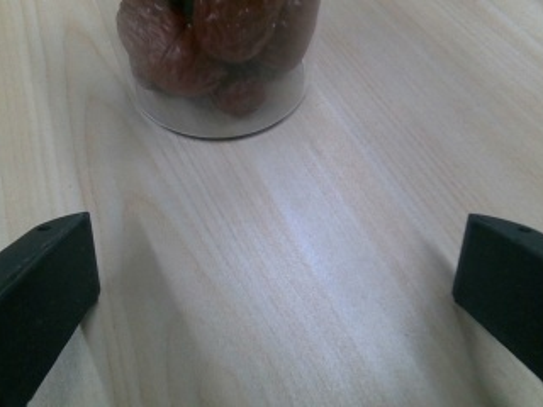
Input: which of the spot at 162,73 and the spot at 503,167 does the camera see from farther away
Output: Between the spot at 162,73 and the spot at 503,167, the one lying at greater depth is the spot at 503,167.
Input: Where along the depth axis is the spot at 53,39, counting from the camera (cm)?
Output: The camera sees the spot at 53,39 at a depth of 13.3 centimetres.
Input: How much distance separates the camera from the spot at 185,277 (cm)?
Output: From the look of it, the spot at 185,277 is 9.6 centimetres from the camera.
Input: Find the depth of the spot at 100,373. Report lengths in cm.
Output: The spot at 100,373 has a depth from the camera of 8.4 centimetres.
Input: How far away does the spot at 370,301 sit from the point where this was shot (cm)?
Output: Measured from the camera, the spot at 370,301 is 9.8 centimetres away.
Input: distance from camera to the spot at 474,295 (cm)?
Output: The depth at the spot at 474,295 is 8.3 centimetres.
